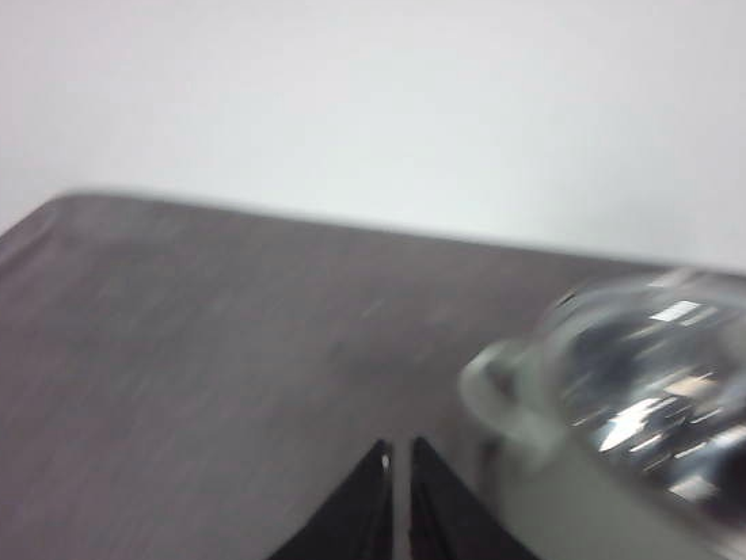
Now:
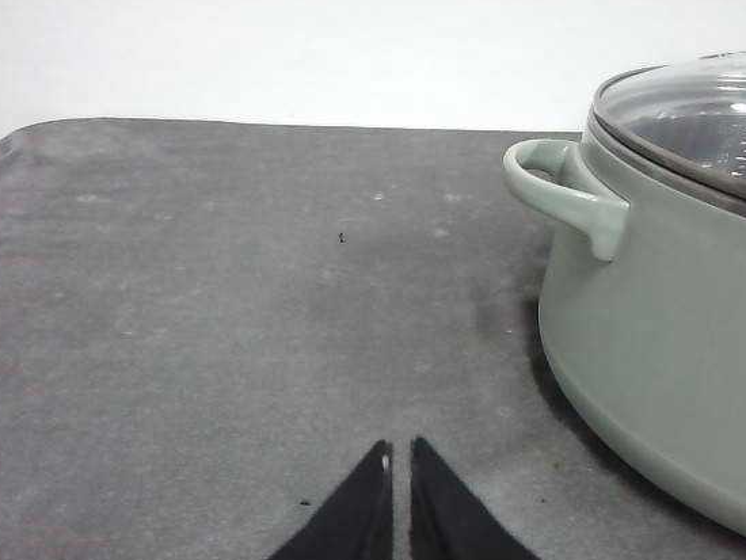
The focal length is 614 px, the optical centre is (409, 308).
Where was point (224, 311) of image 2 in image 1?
[224, 427]
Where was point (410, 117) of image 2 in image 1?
[408, 222]
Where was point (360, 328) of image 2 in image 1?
[340, 457]
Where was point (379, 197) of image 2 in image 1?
[371, 311]
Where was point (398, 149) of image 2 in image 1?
[393, 256]
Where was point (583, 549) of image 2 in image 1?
out of view
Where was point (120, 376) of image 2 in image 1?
[131, 491]
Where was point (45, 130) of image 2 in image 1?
[75, 206]
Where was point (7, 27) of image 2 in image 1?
[50, 109]
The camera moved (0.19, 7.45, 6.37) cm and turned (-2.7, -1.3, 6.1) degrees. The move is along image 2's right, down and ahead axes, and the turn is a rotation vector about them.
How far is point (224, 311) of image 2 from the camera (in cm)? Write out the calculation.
Same point in image 1: (224, 427)
Lens distortion: small
With the camera's turn undone = (224, 427) rotated by (2.7, 1.3, -6.1) degrees = (253, 415)
Disparity in y = 415 − 311 = 104 px
Pixels from centre = 415 − 308 = 107 px
Depth = (focal length × move down − pixels from centre × move ahead) ÷ disparity = (614 × 7.45 − 107 × 6.37) ÷ 104 = (4574.3 − 681.59) ÷ 104 = 3892.71 ÷ 104 = 37.4 cm
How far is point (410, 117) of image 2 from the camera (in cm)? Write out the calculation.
Same point in image 1: (408, 222)
Lens distortion: small
With the camera's turn undone = (408, 222) rotated by (2.7, 1.3, -6.1) degrees = (411, 192)
Disparity in y = 192 − 117 = 75 px
Pixels from centre = 192 − 308 = -116 px
Depth = (focal length × move down − pixels from centre × move ahead) ÷ disparity = (614 × 7.45 − (-116) × 6.37) ÷ 75 = (4574.3 − (-738.92)) ÷ 75 = 5313.22 ÷ 75 = 70.8 cm
